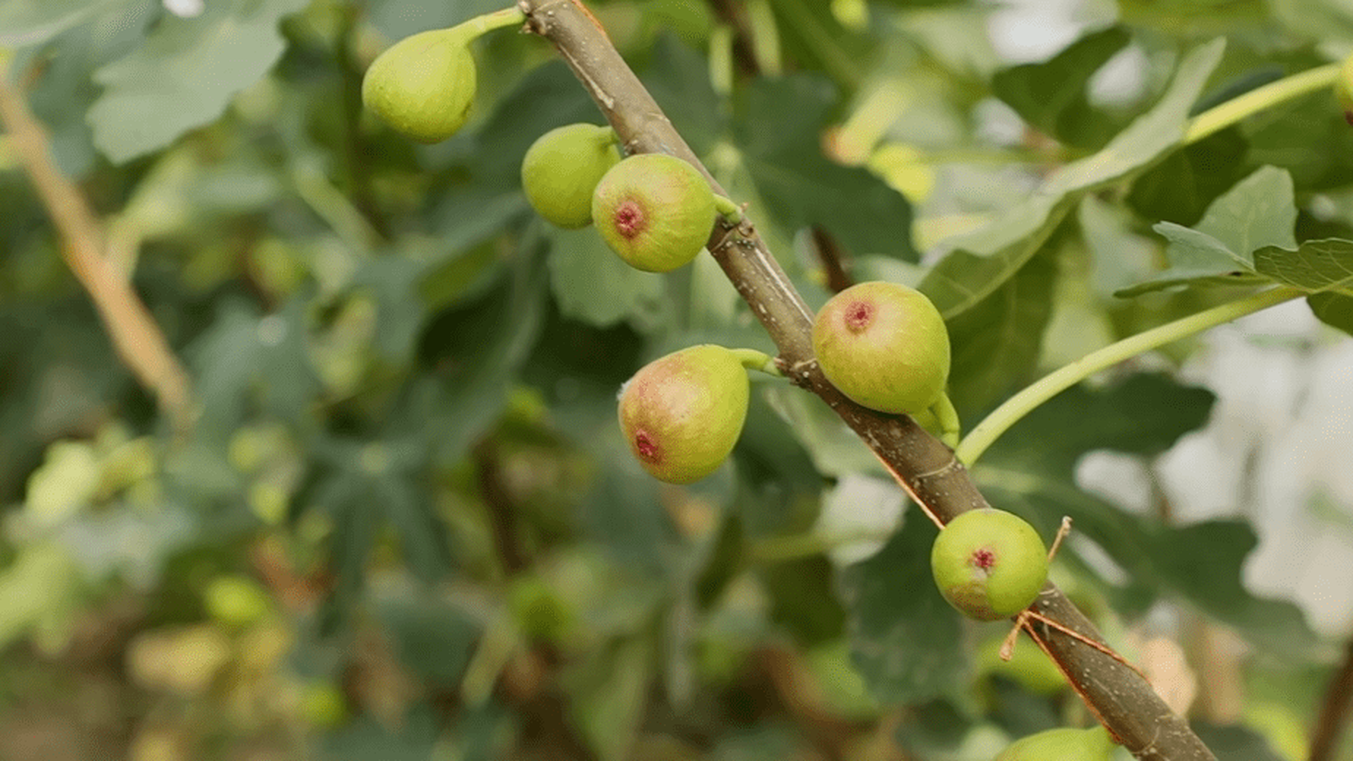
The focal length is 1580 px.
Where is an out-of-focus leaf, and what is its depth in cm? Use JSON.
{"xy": [1125, 533], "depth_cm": 52.5}
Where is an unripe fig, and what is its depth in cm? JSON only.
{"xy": [685, 411], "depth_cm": 33.9}
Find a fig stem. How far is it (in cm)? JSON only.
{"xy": [1109, 359], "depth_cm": 37.3}
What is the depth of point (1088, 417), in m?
0.535
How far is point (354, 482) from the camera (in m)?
0.731
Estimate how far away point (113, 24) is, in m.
0.461
